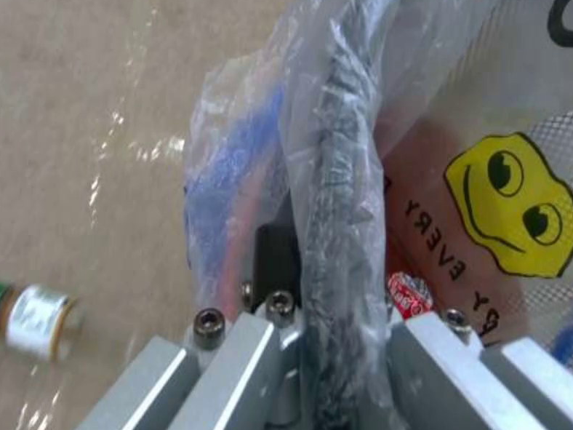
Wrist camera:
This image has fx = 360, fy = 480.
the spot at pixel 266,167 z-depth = 14 cm
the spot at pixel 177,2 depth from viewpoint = 63 cm
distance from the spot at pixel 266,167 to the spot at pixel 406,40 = 6 cm
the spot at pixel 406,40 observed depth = 13 cm
